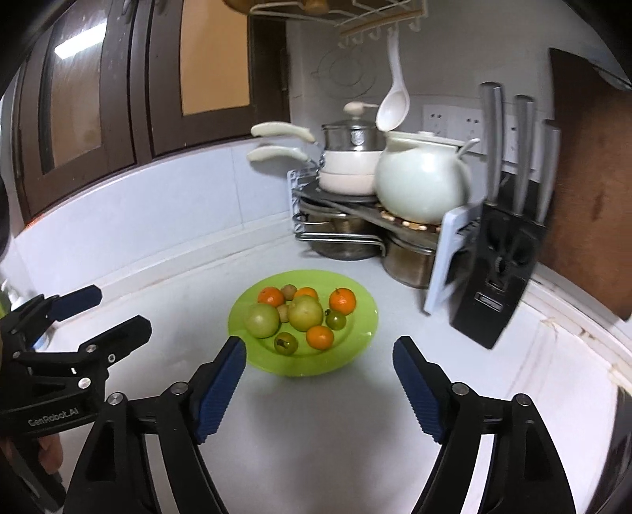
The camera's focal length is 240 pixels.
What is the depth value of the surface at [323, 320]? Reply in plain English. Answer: Somewhere near 35.6 cm.
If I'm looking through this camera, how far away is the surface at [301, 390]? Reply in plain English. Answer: Around 26.4 cm.
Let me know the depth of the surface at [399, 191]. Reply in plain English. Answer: The surface at [399, 191] sits about 31.2 cm away.
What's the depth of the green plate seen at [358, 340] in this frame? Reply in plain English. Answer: Estimated at 30.8 cm.
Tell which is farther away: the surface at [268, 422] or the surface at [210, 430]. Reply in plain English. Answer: The surface at [268, 422], I'd say.
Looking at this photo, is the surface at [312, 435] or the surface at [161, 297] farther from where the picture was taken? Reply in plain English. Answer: Looks like the surface at [161, 297].
